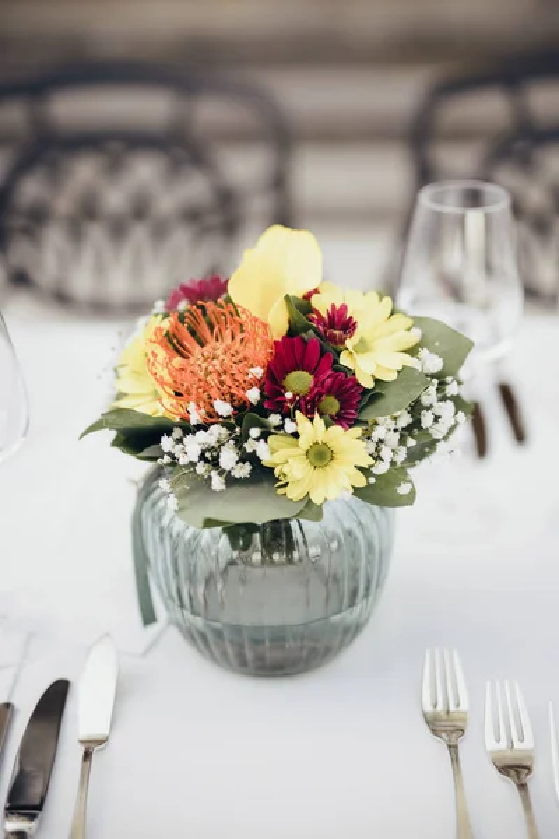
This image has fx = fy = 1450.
[INFO] closer to camera (the clear glass vase at (266, 581) vs the stemmed glass at (464, 264)): the clear glass vase
[INFO] the stemmed glass at (464, 264) est. width: 89 mm
[INFO] width of the floral arrangement: 209 mm
